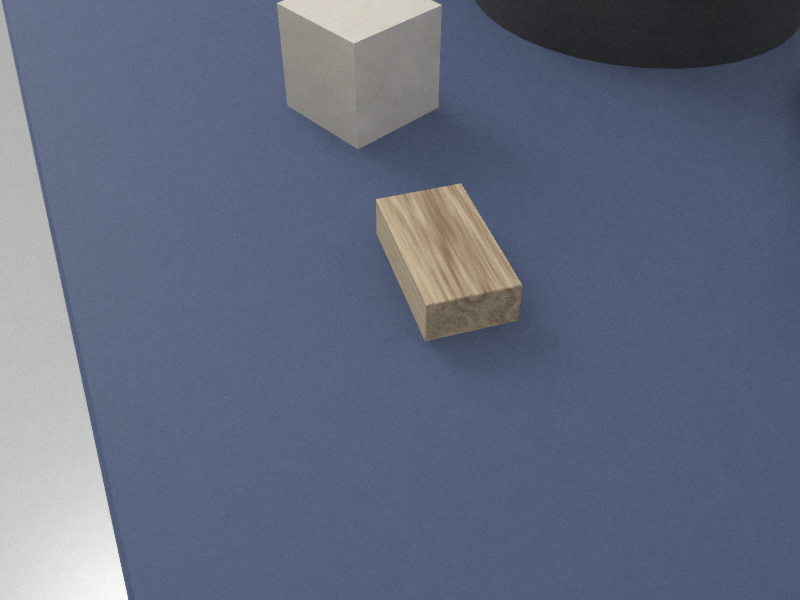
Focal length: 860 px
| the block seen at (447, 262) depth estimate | 306 millimetres |
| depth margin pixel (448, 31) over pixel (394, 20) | 104 millimetres |
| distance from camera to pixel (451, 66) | 445 millimetres |
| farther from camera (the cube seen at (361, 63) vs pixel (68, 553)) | pixel (68, 553) |
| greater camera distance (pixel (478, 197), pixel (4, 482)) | pixel (4, 482) |
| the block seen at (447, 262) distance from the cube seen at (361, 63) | 109 millimetres |
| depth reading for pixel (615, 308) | 315 millimetres |
